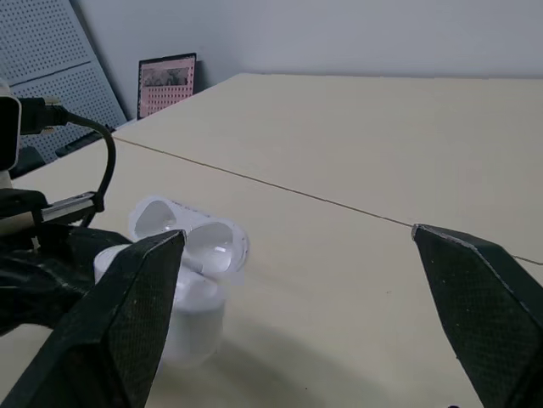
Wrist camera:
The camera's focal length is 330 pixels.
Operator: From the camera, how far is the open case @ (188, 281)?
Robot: 10.3cm
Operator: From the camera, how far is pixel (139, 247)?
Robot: 8.1cm
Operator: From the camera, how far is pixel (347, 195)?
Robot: 33.4cm
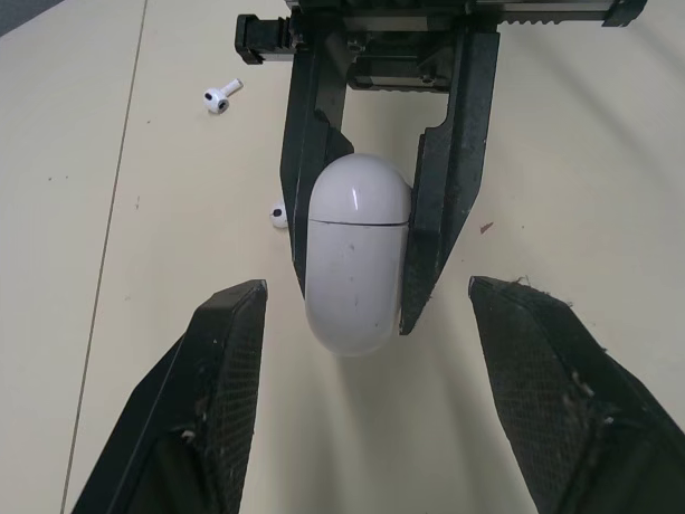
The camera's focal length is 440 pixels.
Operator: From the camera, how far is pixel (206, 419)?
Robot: 6.2cm
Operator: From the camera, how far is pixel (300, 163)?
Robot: 11.9cm
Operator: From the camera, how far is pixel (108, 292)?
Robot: 26.6cm
